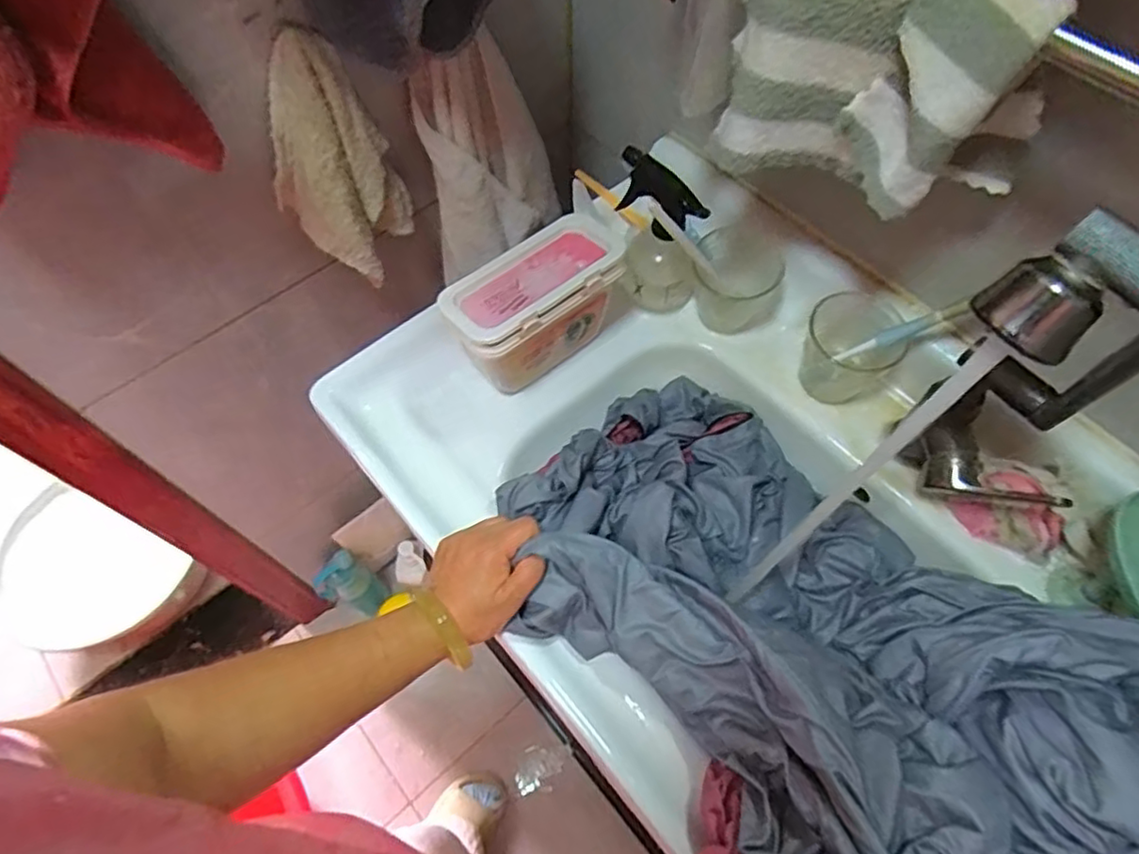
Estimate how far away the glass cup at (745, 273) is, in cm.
65.5
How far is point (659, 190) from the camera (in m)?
0.59
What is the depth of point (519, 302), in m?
0.57
